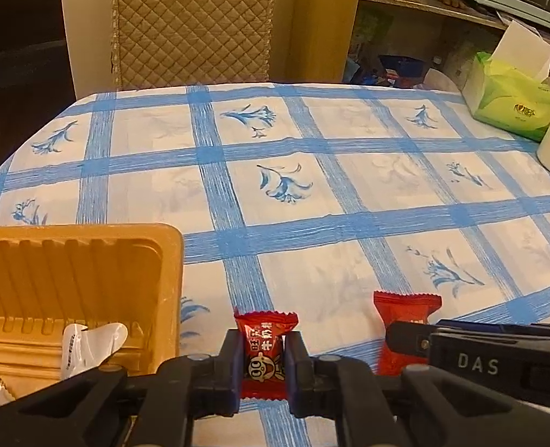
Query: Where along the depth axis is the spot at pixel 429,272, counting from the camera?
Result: approximately 0.316 metres
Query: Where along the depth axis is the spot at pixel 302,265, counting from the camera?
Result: approximately 0.307 metres
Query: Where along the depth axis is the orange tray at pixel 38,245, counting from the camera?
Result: approximately 0.214 metres
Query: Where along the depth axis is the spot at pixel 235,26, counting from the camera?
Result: approximately 0.989 metres
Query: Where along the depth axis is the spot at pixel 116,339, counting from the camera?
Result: approximately 0.217 metres
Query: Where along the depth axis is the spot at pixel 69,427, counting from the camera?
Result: approximately 0.061 metres
